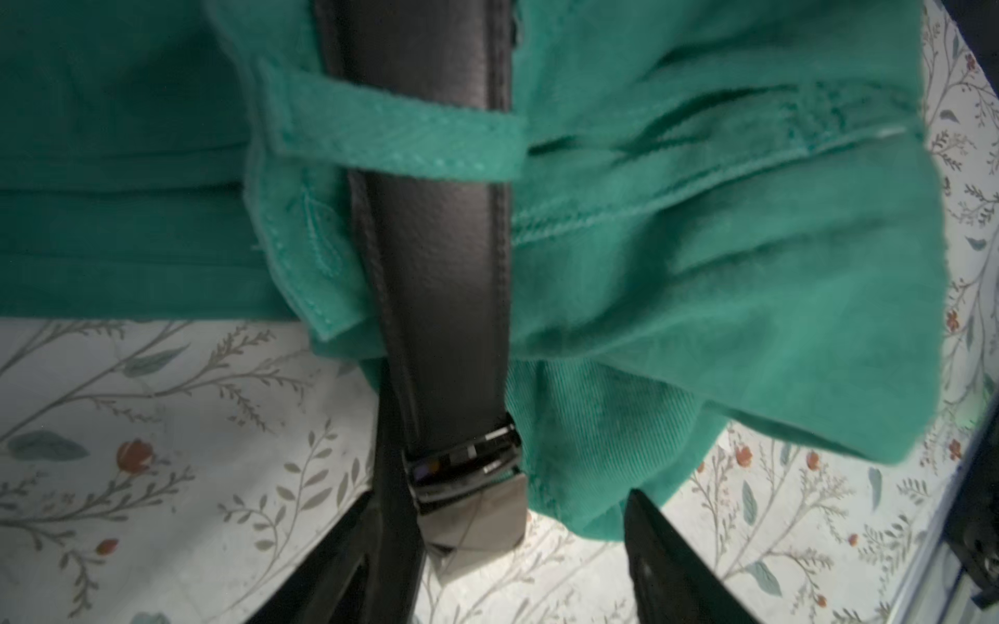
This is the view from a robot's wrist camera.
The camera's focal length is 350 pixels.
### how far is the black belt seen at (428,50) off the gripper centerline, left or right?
Left 0.5 inches.

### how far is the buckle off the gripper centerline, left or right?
Left 0.5 inches.

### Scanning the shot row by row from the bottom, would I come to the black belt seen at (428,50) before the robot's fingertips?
No.

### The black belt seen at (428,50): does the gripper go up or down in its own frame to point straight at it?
Up.

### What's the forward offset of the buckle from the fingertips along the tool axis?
0.6 inches.

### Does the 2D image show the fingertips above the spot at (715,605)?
Yes.

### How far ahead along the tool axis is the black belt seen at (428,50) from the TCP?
0.3 inches.

